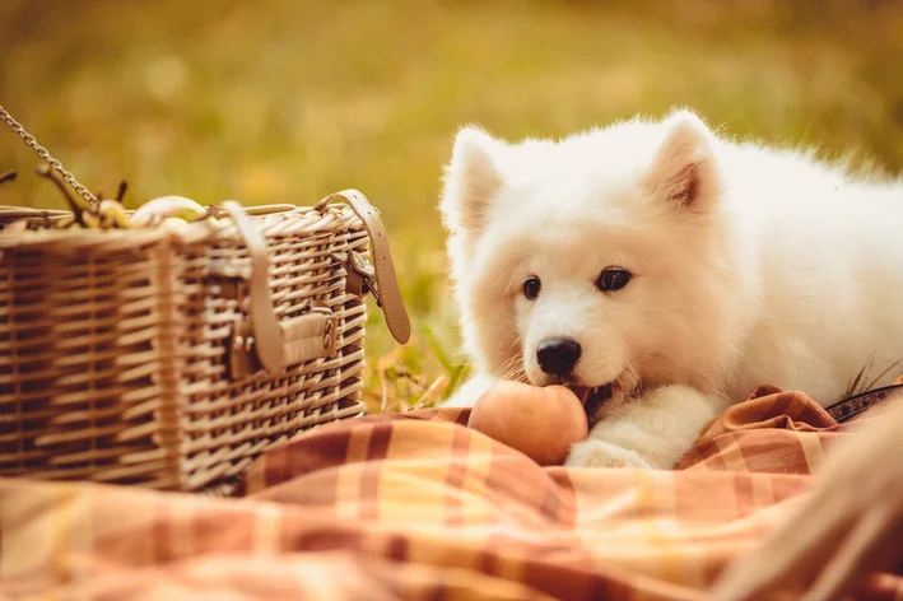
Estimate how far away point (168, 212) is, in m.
2.29
